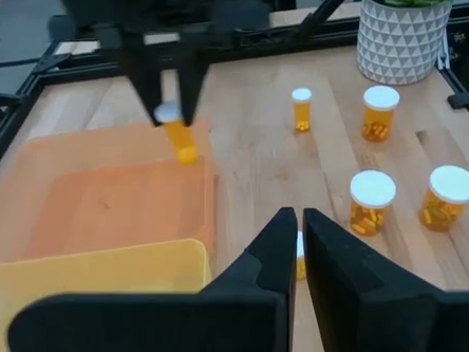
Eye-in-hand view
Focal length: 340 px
(1) Toward which side of the frame must the small-capped bottle at (166, 113) be moved to get to the small bottle at (373, 184)? Say left or right.
Solution: right
(2) What vertical direction in the picture is the small-capped bottle at (166, 113) from the small bottle at (373, 184), up or down?
Solution: up
